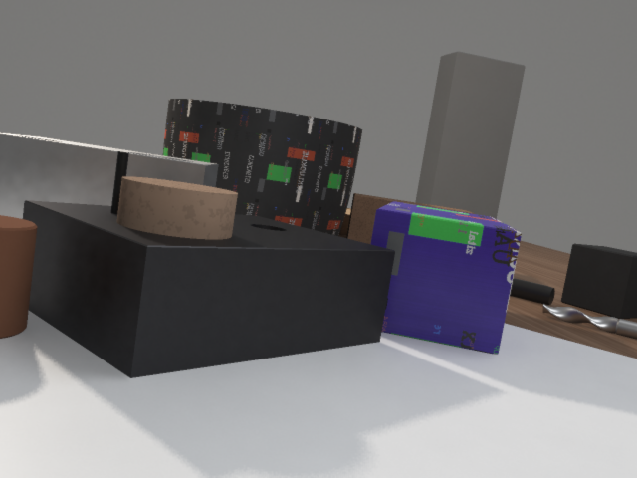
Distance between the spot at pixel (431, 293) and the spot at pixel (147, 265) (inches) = 7.2
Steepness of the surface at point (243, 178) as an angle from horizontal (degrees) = 87
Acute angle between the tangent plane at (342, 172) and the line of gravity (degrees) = 2
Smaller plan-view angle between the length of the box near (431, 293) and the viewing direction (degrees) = 9
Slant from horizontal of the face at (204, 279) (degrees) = 90
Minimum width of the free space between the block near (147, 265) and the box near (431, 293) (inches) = 0.4
